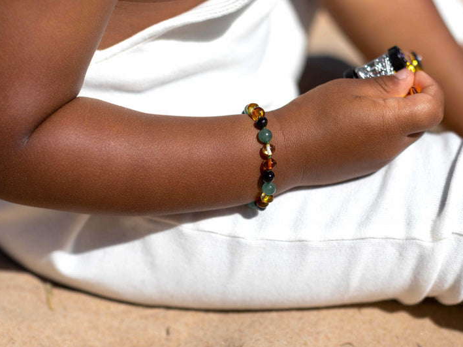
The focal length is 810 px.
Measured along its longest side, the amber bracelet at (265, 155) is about 0.043 metres.
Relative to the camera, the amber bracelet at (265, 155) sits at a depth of 0.332 metres.
